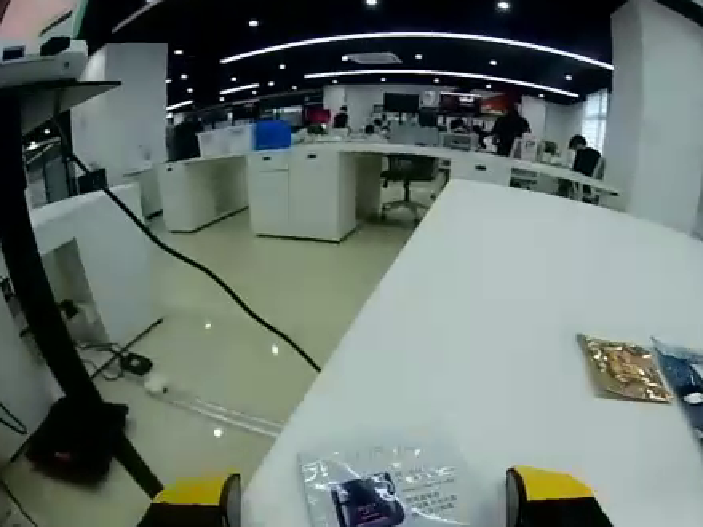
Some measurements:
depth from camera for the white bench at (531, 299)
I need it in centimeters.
roughly 23 centimeters
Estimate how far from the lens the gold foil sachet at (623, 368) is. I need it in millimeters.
roughly 148 millimeters
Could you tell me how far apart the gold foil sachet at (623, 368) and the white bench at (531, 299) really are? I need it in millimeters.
roughly 94 millimeters
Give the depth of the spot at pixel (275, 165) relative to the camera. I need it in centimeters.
roughly 243 centimeters
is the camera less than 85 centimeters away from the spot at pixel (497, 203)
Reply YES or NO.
YES
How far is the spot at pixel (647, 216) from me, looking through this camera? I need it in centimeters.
roughly 175 centimeters
